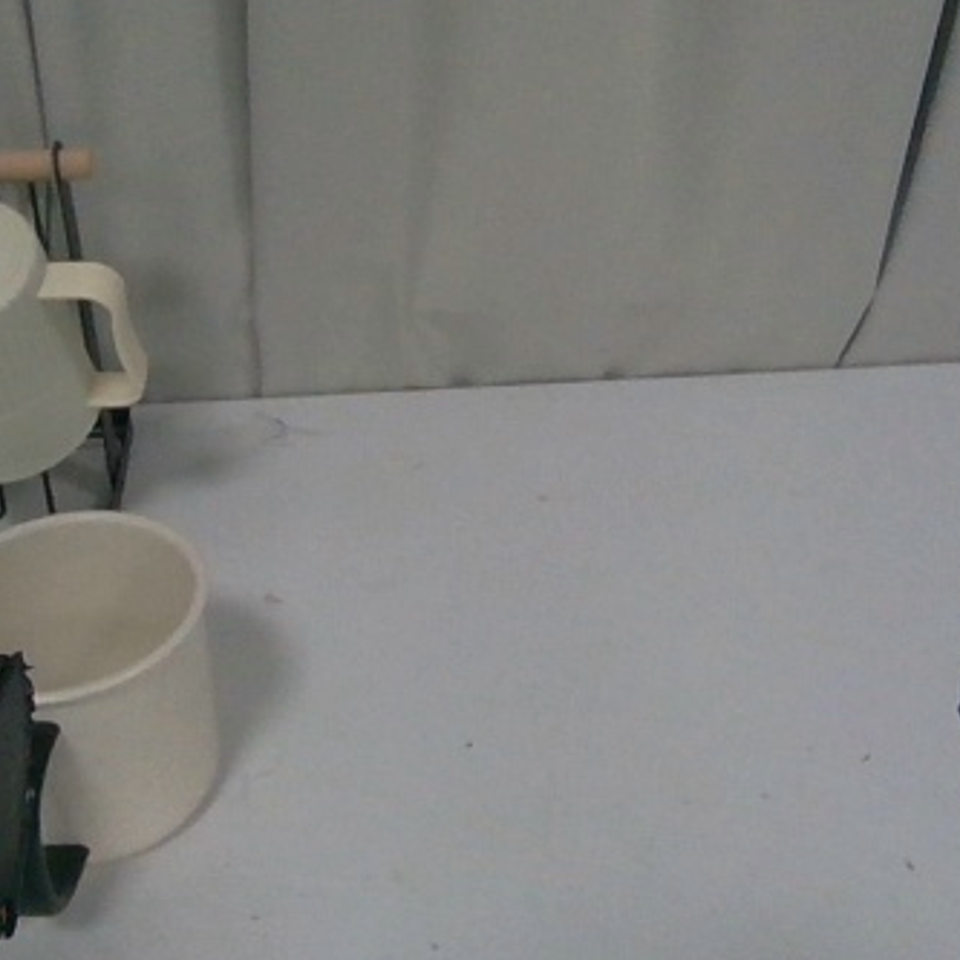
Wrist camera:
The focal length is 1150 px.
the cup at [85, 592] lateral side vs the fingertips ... left
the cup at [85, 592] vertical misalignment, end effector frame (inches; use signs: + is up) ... -8.1
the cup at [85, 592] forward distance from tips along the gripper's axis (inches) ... 10.2
